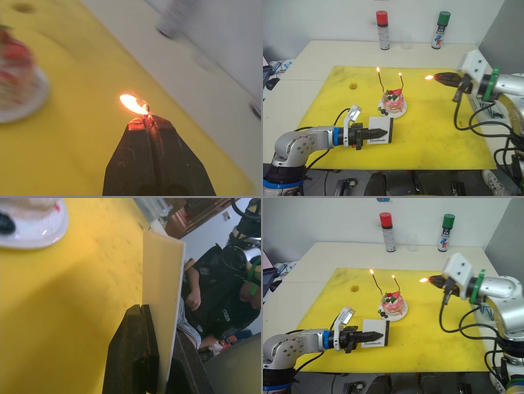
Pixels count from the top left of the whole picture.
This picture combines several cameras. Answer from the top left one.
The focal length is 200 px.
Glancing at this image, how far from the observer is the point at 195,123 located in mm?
382

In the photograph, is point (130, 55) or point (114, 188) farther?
point (130, 55)

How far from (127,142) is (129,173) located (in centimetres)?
1.3

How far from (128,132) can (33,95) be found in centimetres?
22.9

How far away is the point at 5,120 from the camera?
244 millimetres

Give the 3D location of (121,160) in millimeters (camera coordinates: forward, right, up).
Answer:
(65, -3, -20)

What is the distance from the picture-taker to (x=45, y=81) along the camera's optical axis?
0.30 m

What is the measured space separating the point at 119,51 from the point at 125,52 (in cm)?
1.6

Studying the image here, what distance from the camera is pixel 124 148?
0.228ft

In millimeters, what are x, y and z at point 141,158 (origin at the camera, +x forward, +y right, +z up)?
(64, 3, -19)

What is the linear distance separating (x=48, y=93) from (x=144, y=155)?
261 millimetres

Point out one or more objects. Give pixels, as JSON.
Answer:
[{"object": "short burning match", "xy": [143, 110]}]

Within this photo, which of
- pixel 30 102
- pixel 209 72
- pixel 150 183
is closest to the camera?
pixel 150 183

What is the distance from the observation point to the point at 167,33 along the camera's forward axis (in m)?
0.60

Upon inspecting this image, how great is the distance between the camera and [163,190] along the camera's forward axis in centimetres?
6.0

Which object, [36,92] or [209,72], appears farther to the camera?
[209,72]

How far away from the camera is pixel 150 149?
0.225ft

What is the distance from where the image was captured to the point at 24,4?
0.43 metres
